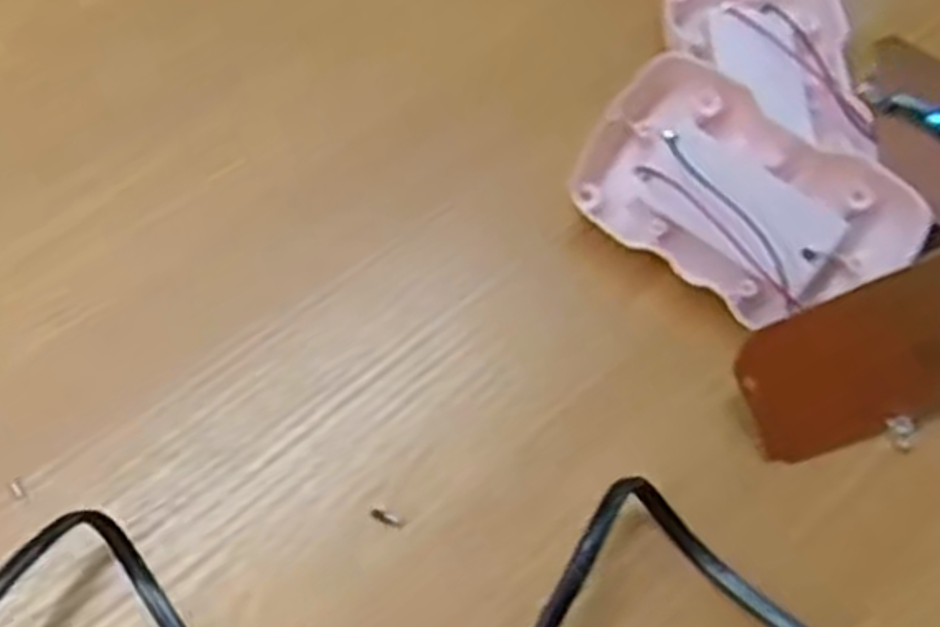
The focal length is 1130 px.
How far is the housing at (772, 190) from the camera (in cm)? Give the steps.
Edges: (630, 80), (906, 266)
Actual size ≈ 9.4 cm
Apparent size = √((906 − 630)² + (266 − 80)²) = 333 px
Depth = focal length × actual size ÷ apparent size = 1130 × 9.4 ÷ 333 = 31.9 cm
